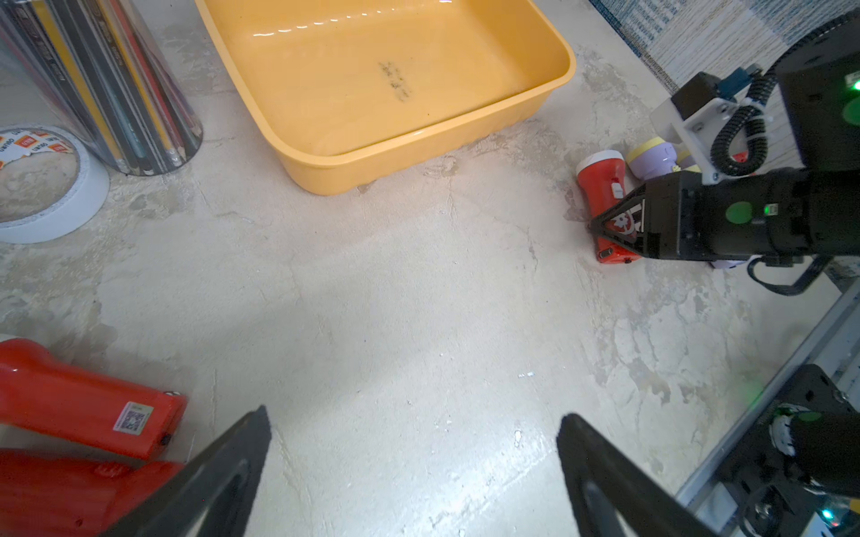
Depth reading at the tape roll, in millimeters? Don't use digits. two hundred thirty-two millimetres
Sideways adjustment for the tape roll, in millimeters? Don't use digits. left: two hundred seventy-two millimetres
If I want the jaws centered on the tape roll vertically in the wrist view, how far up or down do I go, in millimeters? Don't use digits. up: twelve millimetres
